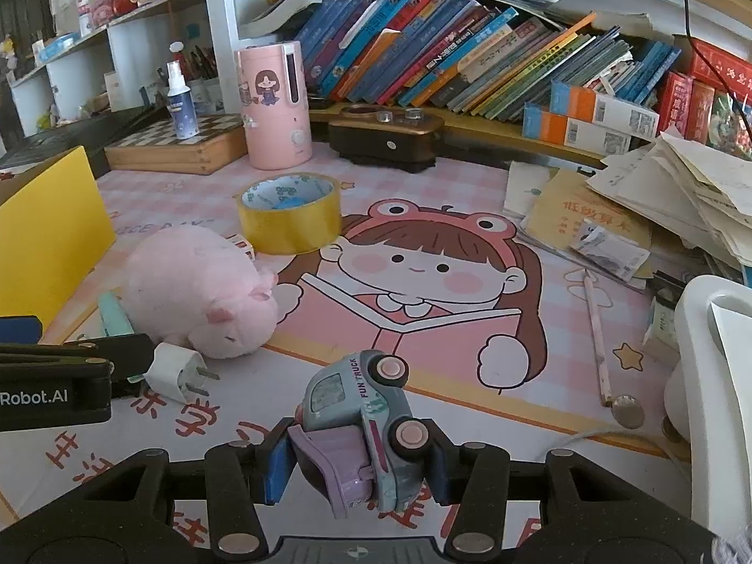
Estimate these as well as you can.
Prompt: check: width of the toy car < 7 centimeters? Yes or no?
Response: Yes

